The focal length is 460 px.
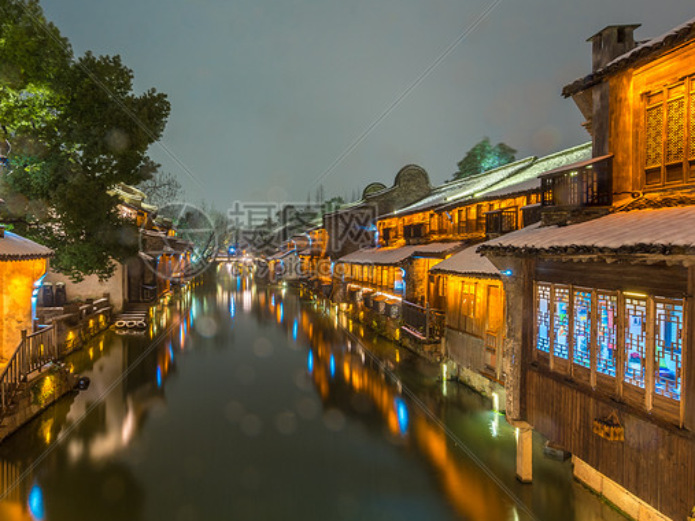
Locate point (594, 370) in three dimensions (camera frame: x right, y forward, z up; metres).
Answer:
(4.60, 10.24, -2.12)

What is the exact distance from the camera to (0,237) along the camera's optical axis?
1434 cm

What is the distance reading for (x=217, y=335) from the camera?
102ft

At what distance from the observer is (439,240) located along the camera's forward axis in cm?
2890

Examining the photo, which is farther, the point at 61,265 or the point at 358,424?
the point at 61,265

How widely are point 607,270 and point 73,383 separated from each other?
1837 centimetres

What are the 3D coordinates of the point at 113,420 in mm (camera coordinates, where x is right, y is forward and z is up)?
(-8251, 15015, -5594)

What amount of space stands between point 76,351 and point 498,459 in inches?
809

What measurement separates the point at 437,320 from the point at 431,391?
423 centimetres

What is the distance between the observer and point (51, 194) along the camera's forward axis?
64.8 ft

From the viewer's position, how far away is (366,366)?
968 inches

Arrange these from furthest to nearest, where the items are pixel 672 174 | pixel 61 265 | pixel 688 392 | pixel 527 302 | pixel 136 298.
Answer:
pixel 136 298, pixel 61 265, pixel 527 302, pixel 672 174, pixel 688 392

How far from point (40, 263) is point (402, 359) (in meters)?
18.3

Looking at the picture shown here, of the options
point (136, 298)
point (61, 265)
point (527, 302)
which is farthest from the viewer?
point (136, 298)

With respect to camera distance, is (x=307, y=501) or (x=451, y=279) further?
(x=451, y=279)

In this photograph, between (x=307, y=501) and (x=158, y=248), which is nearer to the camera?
(x=307, y=501)

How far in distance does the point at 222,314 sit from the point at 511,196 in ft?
90.0

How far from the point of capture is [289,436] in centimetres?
1546

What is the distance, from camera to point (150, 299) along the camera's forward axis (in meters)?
38.4

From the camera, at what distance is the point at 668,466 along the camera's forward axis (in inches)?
337

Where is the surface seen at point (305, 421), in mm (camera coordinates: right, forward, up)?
(-1724, 16854, -5776)

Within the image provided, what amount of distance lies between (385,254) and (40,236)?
68.7 feet

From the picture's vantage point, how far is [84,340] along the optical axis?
971 inches
